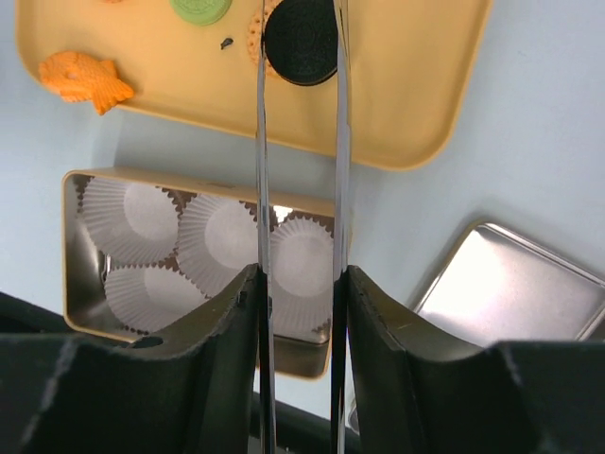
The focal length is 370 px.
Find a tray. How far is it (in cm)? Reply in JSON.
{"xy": [412, 46], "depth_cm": 23.3}
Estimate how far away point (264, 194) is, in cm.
24.3
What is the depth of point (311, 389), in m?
0.302
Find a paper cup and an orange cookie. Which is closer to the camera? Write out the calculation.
Paper cup: at (130, 218), depth ≈ 28.1 cm
Orange cookie: at (78, 78), depth ≈ 24.5 cm
Comparison: 24.5 < 28.1
Closer to the camera: orange cookie
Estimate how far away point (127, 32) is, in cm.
25.6
